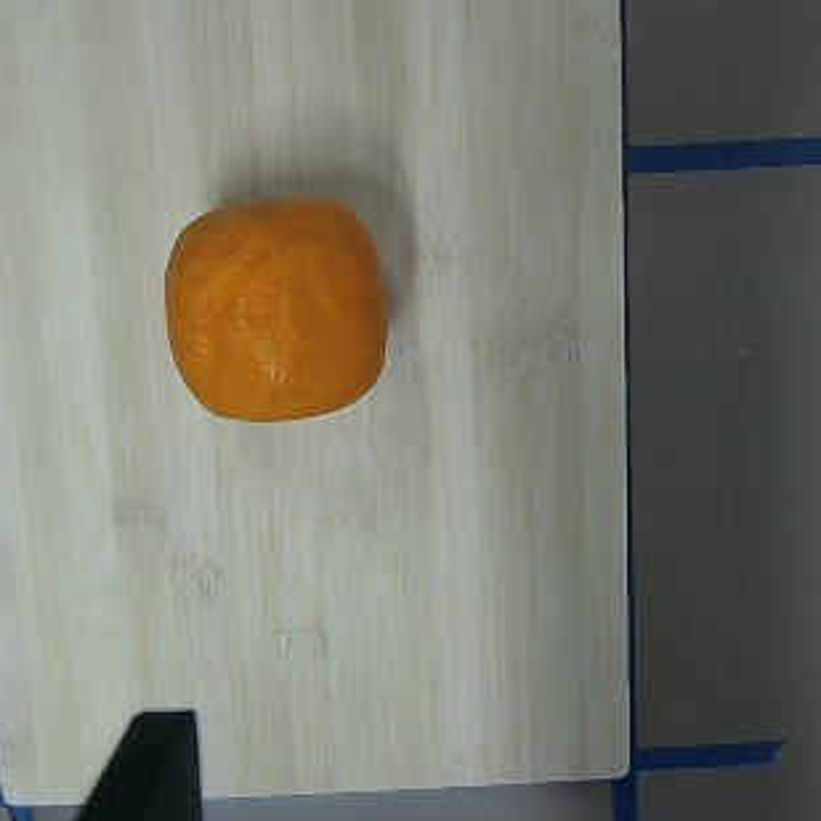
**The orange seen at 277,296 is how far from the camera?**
36.9 cm or so.

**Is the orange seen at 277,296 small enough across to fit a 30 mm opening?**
no

